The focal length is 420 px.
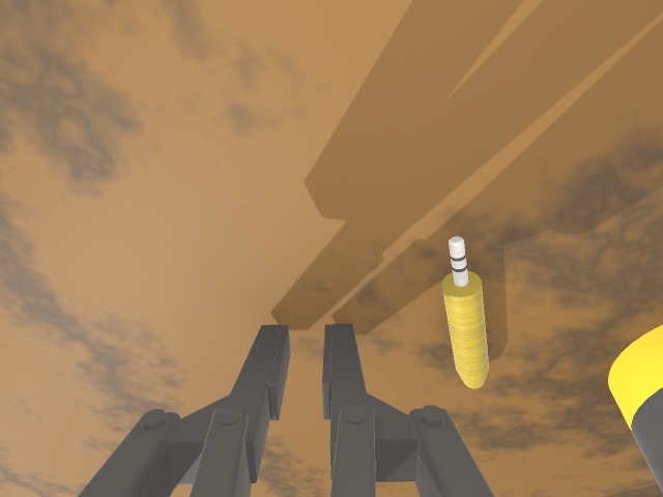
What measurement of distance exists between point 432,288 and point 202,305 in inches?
2.62

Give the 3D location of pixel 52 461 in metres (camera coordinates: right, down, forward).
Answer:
(-0.133, 0.101, 0.199)

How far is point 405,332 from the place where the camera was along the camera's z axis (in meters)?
0.125

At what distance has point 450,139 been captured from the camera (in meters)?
0.087

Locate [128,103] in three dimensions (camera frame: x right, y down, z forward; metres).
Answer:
(-0.042, -0.030, 0.087)

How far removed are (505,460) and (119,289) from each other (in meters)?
0.157

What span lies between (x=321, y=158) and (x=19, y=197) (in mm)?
77

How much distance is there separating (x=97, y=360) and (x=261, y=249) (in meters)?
0.082

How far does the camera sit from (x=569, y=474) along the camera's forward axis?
0.171 metres

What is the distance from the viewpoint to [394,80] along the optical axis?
0.080 metres

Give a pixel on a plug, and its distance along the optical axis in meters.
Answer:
(465, 318), 0.106 meters

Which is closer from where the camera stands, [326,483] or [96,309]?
[96,309]

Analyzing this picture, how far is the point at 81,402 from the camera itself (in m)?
0.163

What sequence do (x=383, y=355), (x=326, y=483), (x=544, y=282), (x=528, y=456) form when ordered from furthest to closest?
(x=326, y=483) > (x=528, y=456) > (x=383, y=355) > (x=544, y=282)

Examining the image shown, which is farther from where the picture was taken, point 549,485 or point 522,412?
point 549,485

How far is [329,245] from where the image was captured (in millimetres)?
106

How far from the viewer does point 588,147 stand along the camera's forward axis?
0.086 meters

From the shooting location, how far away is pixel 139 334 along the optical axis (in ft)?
0.441
